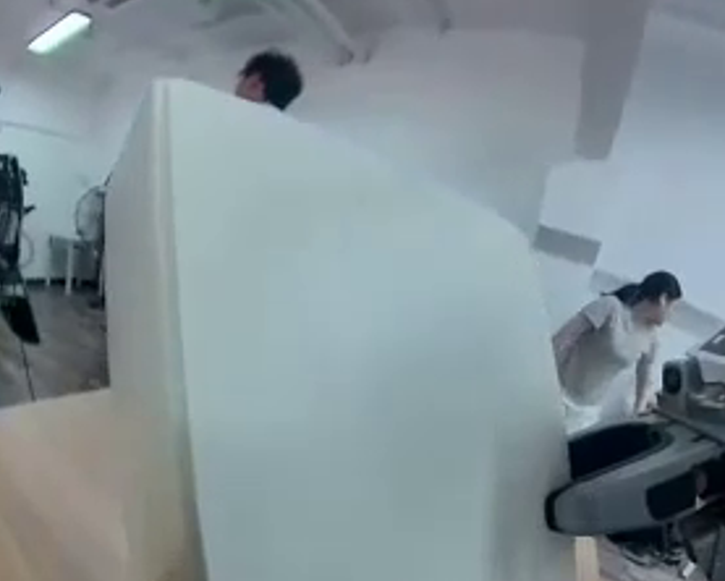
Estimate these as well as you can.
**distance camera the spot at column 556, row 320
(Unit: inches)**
Approx. 104.6 inches.

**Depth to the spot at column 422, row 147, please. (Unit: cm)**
Approx. 322.8 centimeters.

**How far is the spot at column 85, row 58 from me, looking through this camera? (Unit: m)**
Approx. 4.451 meters.

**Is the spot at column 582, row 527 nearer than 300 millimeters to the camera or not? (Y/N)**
Y.

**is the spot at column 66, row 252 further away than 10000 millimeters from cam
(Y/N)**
N.

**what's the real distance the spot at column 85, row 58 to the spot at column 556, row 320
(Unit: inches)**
Approx. 244.4 inches.

